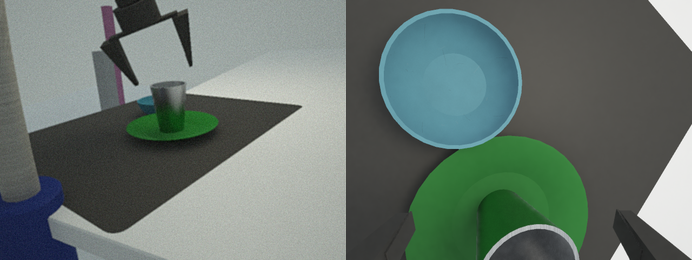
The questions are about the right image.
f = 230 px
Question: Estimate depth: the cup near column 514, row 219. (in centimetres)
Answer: Depth: 15.0 centimetres.

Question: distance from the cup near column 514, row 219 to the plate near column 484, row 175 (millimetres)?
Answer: I get 76 millimetres.

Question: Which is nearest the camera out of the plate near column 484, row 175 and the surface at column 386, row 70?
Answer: The surface at column 386, row 70, it seems.

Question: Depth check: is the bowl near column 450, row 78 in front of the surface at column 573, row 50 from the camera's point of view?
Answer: Yes

